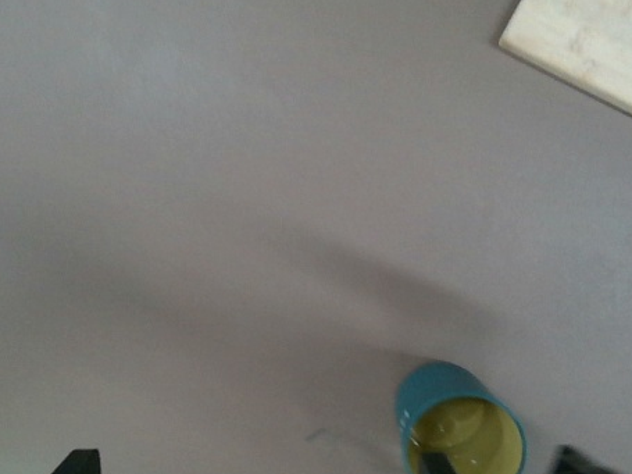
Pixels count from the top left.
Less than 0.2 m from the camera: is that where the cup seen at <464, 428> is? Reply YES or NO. NO
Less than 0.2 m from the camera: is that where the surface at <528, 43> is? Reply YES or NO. NO
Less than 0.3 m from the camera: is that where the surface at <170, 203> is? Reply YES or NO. NO
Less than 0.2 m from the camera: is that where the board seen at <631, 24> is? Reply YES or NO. NO
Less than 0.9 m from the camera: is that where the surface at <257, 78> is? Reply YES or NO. YES
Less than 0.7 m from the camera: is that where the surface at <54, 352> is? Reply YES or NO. YES
